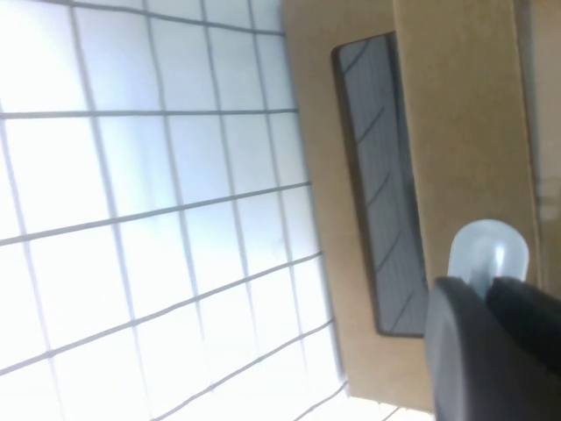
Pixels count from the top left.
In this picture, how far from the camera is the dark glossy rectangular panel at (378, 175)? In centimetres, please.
32.7 cm.
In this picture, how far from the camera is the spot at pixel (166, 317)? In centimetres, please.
26.5 cm.
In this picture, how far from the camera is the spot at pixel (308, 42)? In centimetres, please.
33.6 cm.
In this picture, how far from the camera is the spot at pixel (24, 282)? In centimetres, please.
21.5 cm.
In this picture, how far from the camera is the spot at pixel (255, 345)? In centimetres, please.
31.2 cm.
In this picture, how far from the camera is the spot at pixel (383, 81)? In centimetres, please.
31.3 cm.
